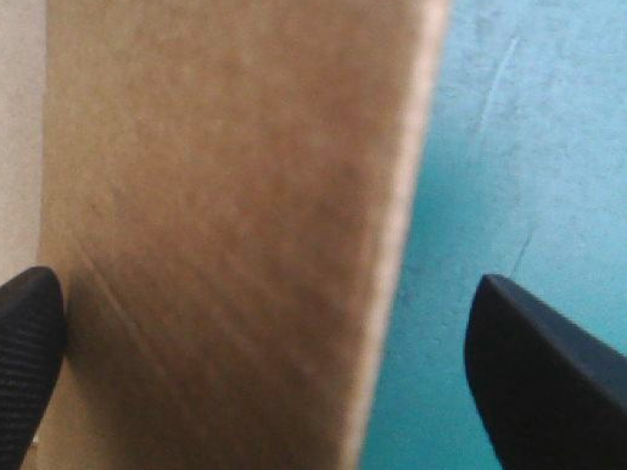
The gap between the jaw tips and the brown board located at (255, 77) is about 63 millimetres.
